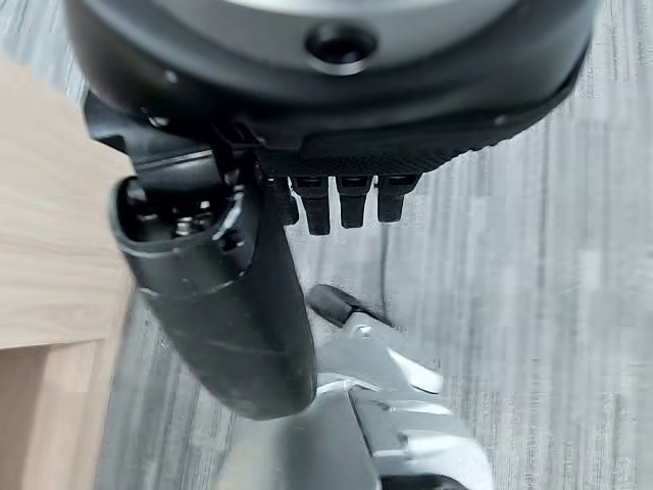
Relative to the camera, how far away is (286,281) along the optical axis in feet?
0.251

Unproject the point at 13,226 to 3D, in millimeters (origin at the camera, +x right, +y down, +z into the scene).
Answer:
(-457, -43, 447)

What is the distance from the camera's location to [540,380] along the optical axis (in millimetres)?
559

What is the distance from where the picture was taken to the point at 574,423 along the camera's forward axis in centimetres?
54.2

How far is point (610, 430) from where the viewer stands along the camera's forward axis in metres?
0.532

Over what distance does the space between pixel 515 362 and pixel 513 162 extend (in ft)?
1.292

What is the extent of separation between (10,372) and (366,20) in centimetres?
86.6

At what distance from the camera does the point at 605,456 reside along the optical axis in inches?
20.65

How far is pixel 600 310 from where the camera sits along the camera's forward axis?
1.865 feet

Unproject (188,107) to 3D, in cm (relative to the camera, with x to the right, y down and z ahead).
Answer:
(-2.2, -2.4, 5.0)

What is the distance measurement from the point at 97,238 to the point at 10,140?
0.663ft

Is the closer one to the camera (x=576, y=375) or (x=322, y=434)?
(x=322, y=434)

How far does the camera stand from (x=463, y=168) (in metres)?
0.641

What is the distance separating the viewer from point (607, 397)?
1.769 ft

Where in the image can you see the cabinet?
[41, 235]

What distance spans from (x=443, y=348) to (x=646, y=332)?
14.21 inches

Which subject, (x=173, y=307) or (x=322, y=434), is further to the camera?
(x=322, y=434)
